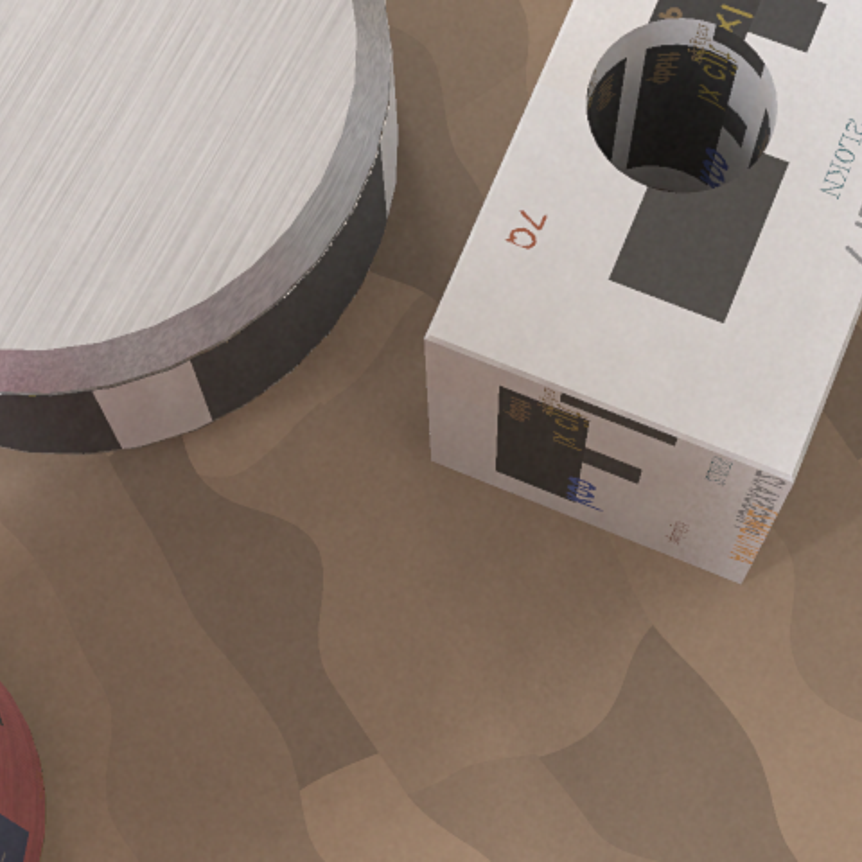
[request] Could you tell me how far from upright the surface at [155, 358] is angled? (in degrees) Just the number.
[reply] 44
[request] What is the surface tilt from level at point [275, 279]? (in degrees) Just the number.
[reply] 45
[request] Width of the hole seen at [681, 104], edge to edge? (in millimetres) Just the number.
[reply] 21
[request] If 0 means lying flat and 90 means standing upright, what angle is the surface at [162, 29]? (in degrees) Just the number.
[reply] 0
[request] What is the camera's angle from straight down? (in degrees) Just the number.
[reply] 17
